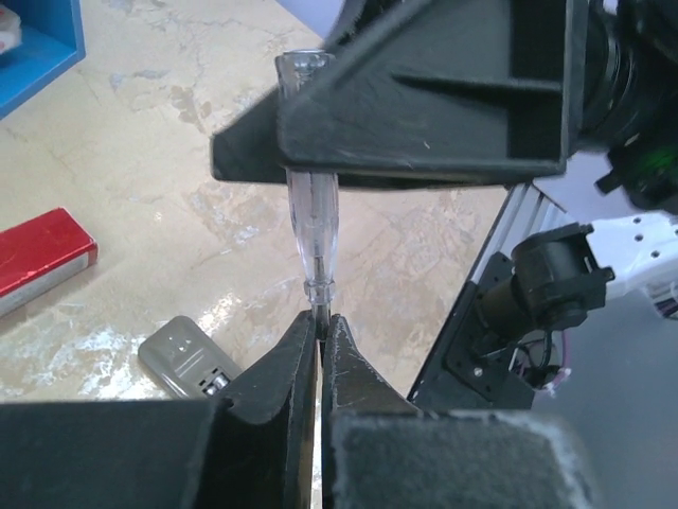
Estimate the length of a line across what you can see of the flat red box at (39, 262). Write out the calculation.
Real span ~ 5.0 cm
Edges: (18, 224), (52, 287)
Span in pixels = sqrt((52 - 18)**2 + (287 - 224)**2) = 72 px
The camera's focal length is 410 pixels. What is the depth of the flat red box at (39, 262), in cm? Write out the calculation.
Distance from the camera = focal length * real span / span in pixels = 410 * 5.0 / 72 = 28.5 cm
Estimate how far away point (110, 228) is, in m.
0.37
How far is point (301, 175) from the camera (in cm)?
10.6
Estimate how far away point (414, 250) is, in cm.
50.5
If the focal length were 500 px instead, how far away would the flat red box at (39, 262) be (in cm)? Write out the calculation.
Distance from the camera = focal length * real span / span in pixels = 500 * 5.0 / 72 = 34.7 cm
